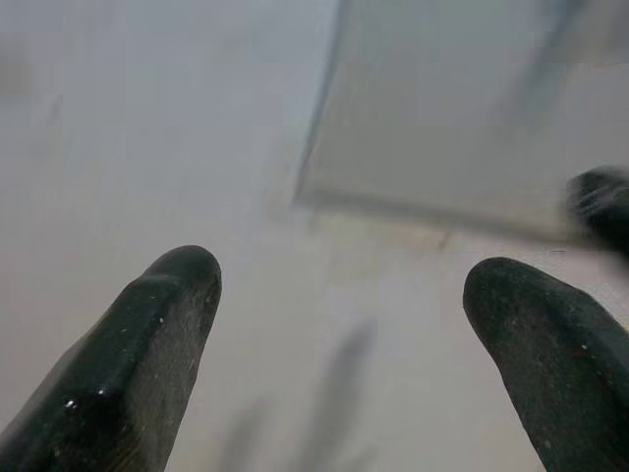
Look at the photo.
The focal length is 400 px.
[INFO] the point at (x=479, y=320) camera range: 9.6 centimeters.
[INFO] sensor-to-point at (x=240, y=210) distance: 17.9 centimeters.
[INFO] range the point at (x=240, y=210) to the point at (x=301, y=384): 12.1 centimeters.
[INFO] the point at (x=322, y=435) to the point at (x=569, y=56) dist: 25.3 centimeters.
